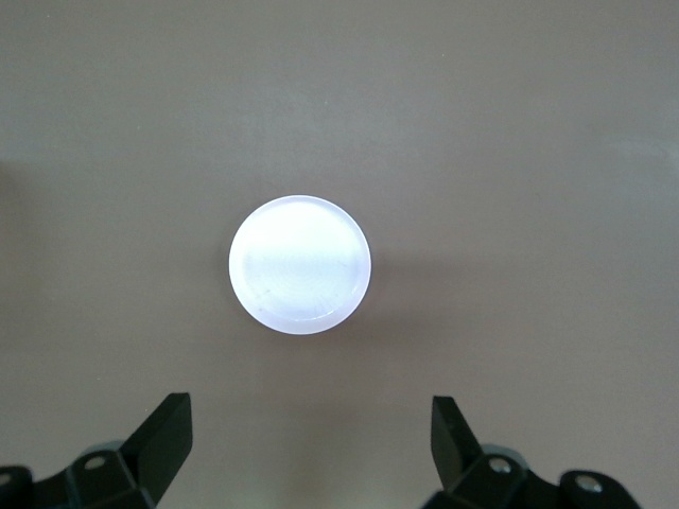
fingertip move to the white plate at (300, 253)	0.04 meters left, 0.02 meters up and 0.39 meters forward.
